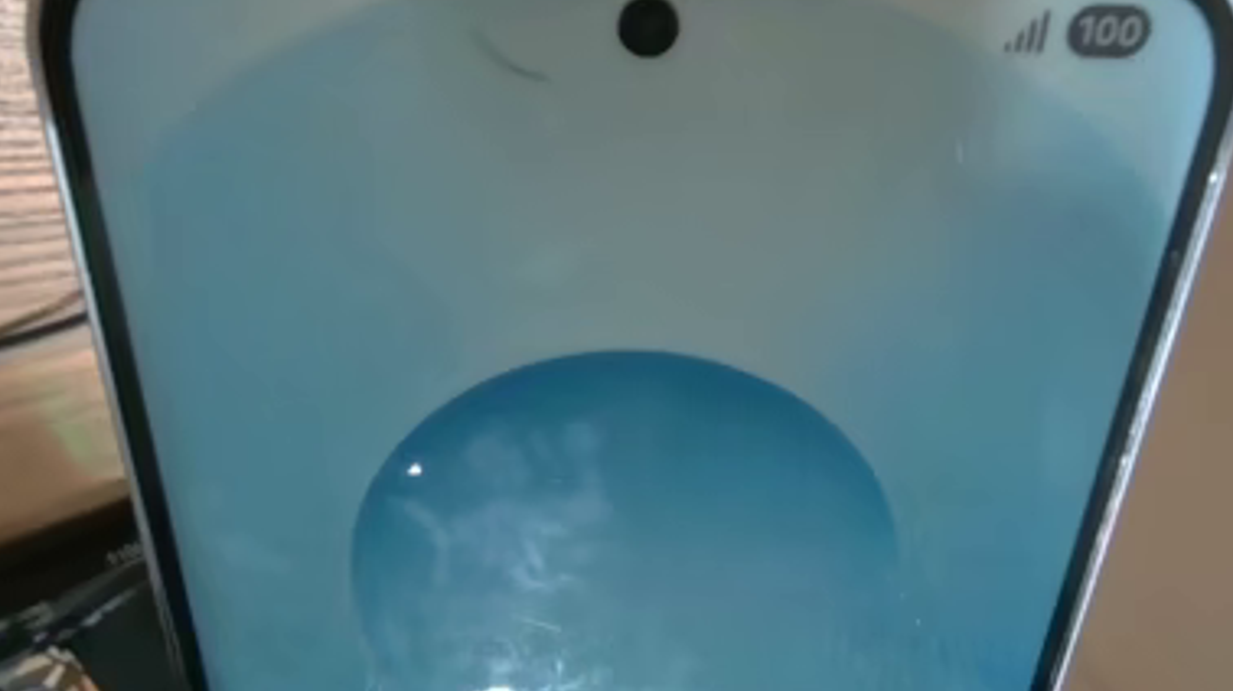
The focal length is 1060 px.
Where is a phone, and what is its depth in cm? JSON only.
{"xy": [637, 233], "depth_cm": 6.5}
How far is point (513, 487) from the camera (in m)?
0.072
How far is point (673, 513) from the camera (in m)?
0.074
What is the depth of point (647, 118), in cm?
6.1
